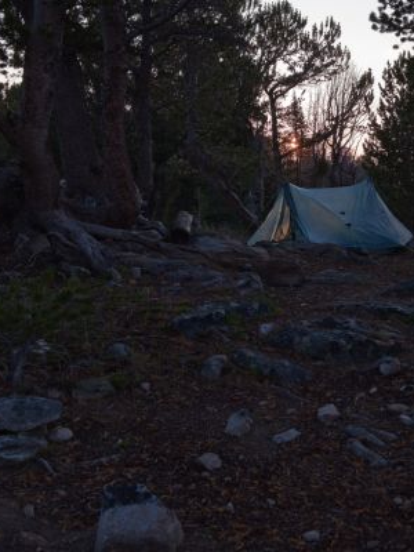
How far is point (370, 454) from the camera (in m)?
4.289
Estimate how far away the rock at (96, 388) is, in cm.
489.8
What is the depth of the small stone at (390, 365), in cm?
565.2
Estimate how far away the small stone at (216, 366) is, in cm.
539.8
